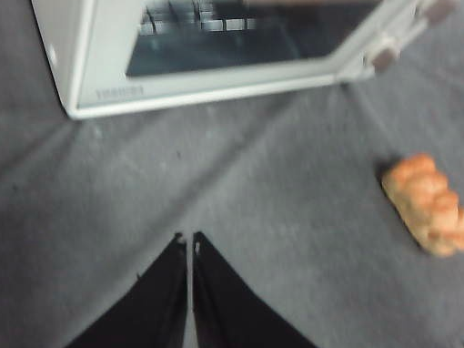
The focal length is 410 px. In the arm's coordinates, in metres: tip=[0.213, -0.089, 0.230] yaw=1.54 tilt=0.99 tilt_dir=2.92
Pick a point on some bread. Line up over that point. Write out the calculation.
Bread: pixel (441, 225)
Where the gripper would land: (110, 345)
Offset right in the picture ≈ 0.303 m
Offset up in the picture ≈ 0.111 m
Picture right, in the arm's axes = (cos(yaw), sin(yaw)) = (cos(1.54), sin(1.54)) = (0.031, 1.000)
Picture up, in the arm's axes = (-sin(yaw), cos(yaw)) = (-1.000, 0.031)
Move = offset right × picture right + offset up × picture up = 0.303 × (0.031, 1.000) + 0.111 × (-1.000, 0.031) = (-0.102, 0.306) m
Target = tip + move = (0.213, -0.089) + (-0.102, 0.306) = (0.111, 0.217) m
Length of the move = √((-0.102)² + 0.306²) = 0.323 m
Lined up before the move (within 0.02 m)? 0.323 ≥ 0.02, so no
